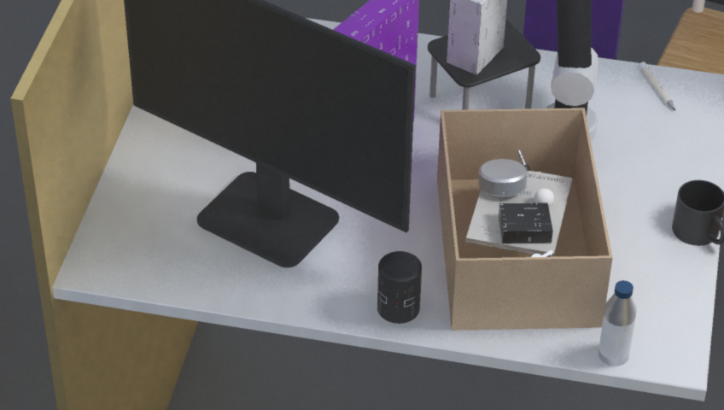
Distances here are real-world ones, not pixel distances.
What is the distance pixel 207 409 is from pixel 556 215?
4.376ft

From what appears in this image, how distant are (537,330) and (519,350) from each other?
5.8 centimetres

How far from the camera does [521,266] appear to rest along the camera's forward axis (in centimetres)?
314.9

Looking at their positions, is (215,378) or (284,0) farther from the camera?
(284,0)

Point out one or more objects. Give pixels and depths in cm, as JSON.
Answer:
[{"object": "bottle", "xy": [618, 325], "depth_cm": 312.9}, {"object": "can", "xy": [502, 178], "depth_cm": 330.9}]

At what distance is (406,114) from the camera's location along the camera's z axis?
120.16 inches

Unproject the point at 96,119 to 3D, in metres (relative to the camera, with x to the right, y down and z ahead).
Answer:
(-0.480, -0.155, 3.436)

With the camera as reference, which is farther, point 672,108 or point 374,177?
point 672,108

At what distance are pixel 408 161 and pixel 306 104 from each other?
0.205 metres

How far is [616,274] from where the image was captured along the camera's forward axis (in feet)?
11.003

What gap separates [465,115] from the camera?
3.414 m

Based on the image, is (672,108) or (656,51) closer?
(672,108)

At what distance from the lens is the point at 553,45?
4657 mm

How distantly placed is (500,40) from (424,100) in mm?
207

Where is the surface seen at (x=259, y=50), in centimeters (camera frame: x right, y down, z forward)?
(-17.0, -25.7, 316.6)

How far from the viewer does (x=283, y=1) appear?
214.96 inches

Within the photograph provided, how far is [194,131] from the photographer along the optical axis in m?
3.402

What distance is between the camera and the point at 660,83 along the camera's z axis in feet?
12.258
